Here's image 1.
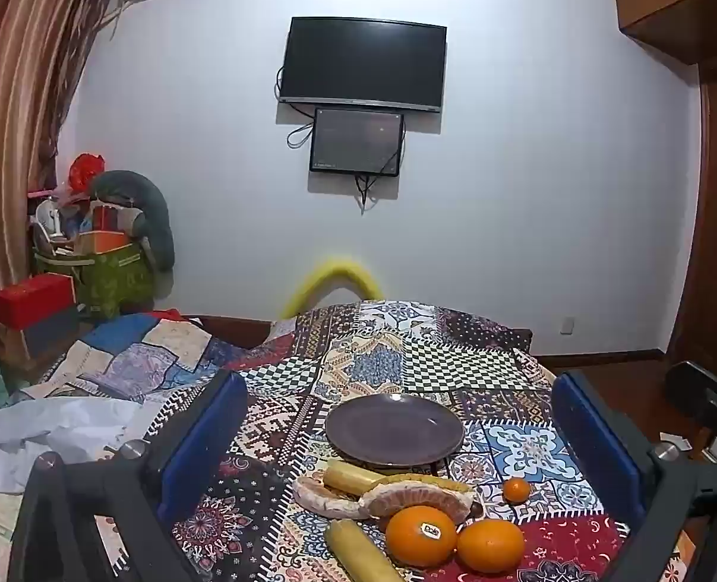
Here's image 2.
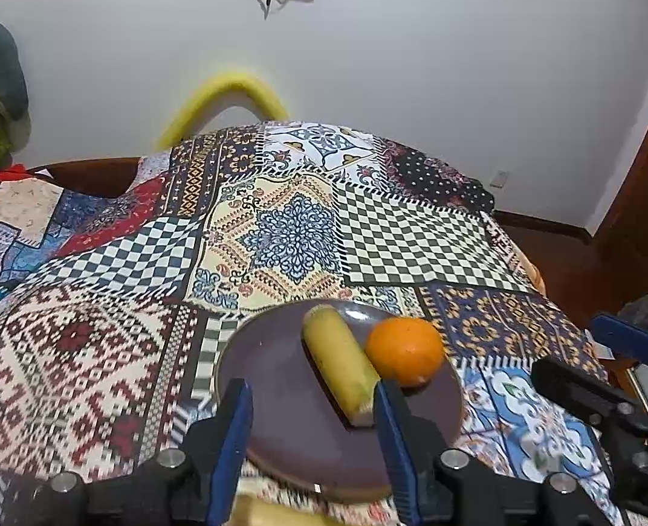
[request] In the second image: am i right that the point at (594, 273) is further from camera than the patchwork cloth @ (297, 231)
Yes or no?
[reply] yes
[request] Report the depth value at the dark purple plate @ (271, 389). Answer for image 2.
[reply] 0.27 meters
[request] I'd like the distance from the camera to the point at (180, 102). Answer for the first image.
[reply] 1.50 meters
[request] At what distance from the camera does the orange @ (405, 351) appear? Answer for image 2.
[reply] 0.27 meters
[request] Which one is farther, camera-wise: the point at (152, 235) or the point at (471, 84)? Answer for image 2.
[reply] the point at (471, 84)
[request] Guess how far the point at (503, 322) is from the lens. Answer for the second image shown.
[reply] 0.38 meters
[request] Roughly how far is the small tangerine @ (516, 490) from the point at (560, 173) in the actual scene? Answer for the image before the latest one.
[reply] 1.67 meters
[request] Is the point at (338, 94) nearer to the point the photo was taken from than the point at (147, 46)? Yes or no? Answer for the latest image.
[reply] no
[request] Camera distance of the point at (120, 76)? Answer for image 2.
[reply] 1.11 meters
